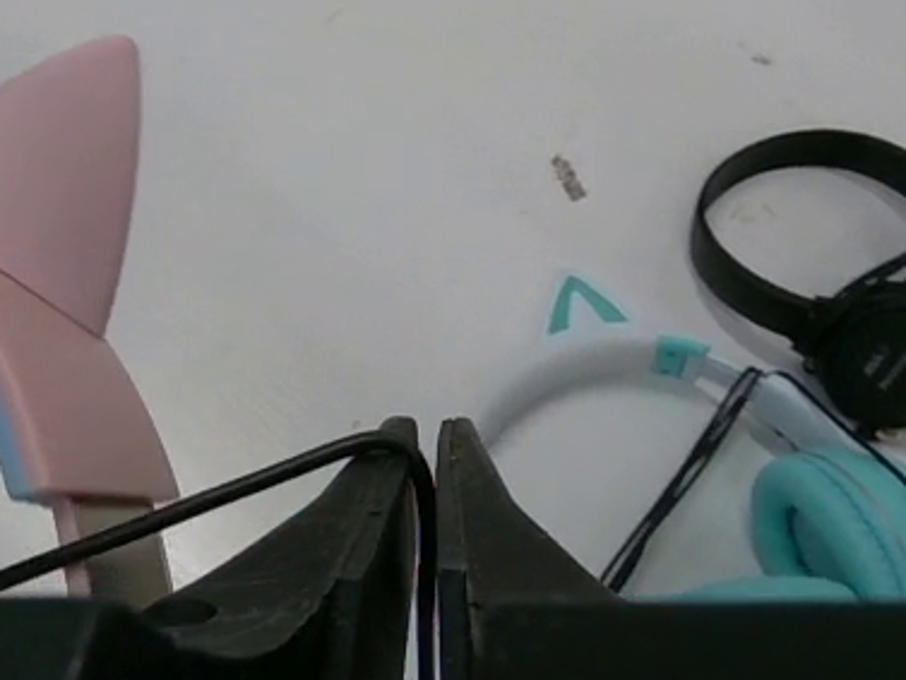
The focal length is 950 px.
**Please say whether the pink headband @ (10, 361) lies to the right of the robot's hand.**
No

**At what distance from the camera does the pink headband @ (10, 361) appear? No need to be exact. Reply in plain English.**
From the lens, the pink headband @ (10, 361) is about 5 in away.

